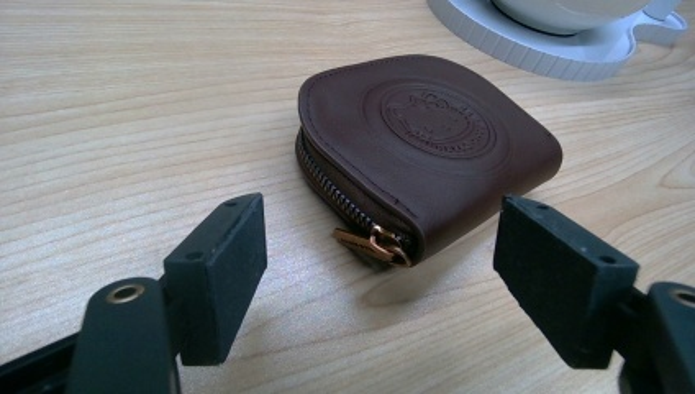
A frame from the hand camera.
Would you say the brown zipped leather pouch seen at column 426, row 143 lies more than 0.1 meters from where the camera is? yes
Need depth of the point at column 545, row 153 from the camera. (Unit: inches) ~6.0 inches
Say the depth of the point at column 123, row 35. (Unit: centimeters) ~18.8 centimeters
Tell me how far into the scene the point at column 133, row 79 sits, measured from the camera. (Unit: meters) ~0.169 meters
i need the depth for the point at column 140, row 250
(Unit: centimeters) ~12.0 centimeters
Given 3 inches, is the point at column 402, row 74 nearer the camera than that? no
